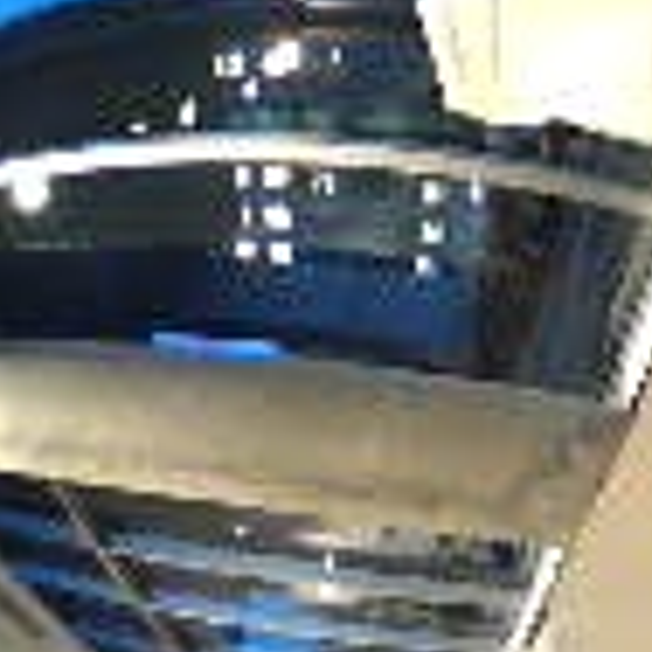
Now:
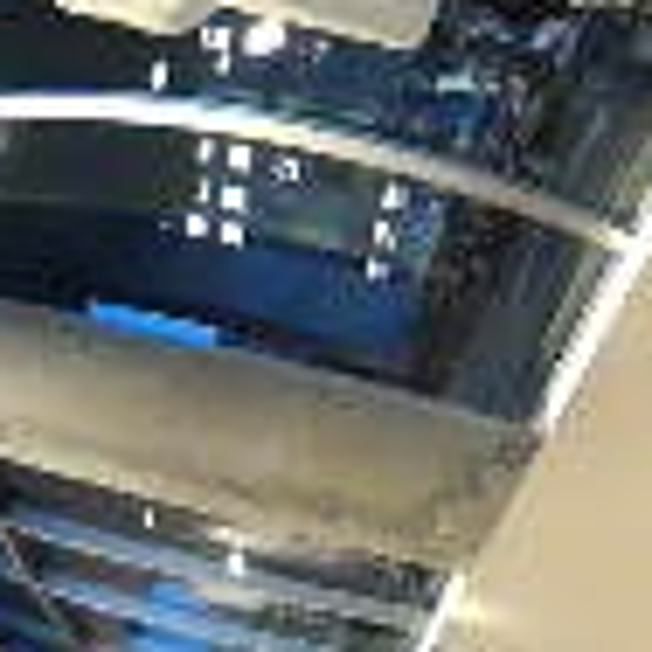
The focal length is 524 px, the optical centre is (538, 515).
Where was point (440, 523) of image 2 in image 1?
[535, 502]
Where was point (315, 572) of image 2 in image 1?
[411, 563]
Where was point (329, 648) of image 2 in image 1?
[432, 636]
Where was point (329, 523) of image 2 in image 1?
[420, 514]
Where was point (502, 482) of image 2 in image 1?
[593, 456]
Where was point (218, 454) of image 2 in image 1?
[301, 460]
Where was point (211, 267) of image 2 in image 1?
[265, 285]
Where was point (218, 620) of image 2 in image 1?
[320, 620]
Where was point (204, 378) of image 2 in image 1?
[276, 389]
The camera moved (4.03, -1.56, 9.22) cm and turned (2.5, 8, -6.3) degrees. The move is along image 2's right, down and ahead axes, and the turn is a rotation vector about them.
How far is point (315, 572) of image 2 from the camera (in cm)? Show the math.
Same point in image 1: (411, 563)
Lens distortion: too large to triangulate
Depth by eye ≈ 333.1 cm
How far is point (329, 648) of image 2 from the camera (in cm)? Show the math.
Same point in image 1: (432, 636)
Lens distortion: too large to triangulate
Depth by eye ≈ 379.2 cm
